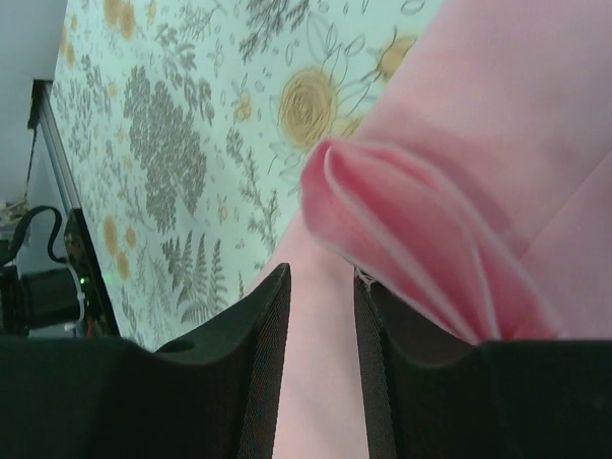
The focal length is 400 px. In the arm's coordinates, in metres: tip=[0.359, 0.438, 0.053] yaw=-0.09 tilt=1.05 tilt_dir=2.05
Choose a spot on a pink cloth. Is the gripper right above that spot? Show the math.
Pink cloth: at (488, 190)
Where the gripper would land: (372, 261)
Offset right in the picture ≈ 0.050 m
Offset up in the picture ≈ 0.030 m
Picture right, in the arm's axes = (cos(yaw), sin(yaw)) = (cos(-0.09), sin(-0.09)) = (0.996, -0.090)
Picture up, in the arm's axes = (-sin(yaw), cos(yaw)) = (0.090, 0.996)
Move = offset right · picture right + offset up · picture up = 0.050 · (0.996, -0.090) + 0.030 · (0.090, 0.996) = (0.053, 0.025) m
Target = tip + move = (0.359, 0.438) + (0.053, 0.025) = (0.412, 0.463) m
Length of the move = √(0.053² + 0.025²) = 0.059 m
Lined up (within 0.02 m)? 0.059 ≥ 0.02, so no
